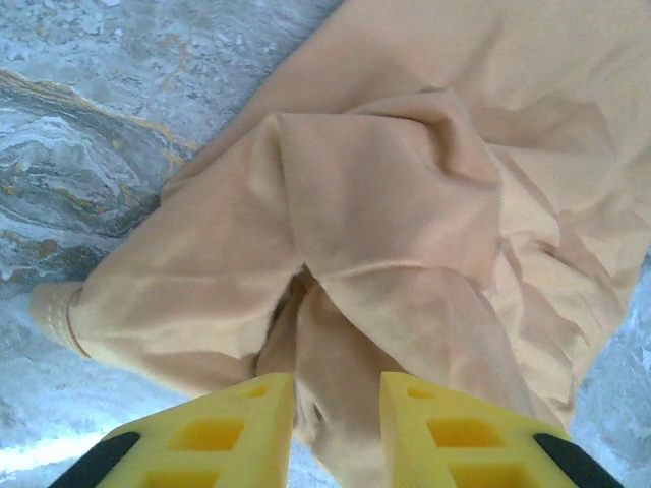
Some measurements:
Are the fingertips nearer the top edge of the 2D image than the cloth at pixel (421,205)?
No.
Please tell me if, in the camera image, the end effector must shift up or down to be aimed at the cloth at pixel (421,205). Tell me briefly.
I'd say up.
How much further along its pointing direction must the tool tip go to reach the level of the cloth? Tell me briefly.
The cloth: 5.4 cm.
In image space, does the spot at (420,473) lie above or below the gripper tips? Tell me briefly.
In the photo, the spot at (420,473) is below the gripper tips.
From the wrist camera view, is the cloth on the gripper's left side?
No.
